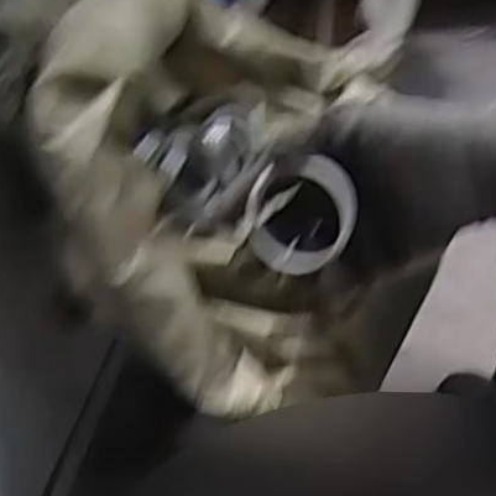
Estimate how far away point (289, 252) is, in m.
0.41
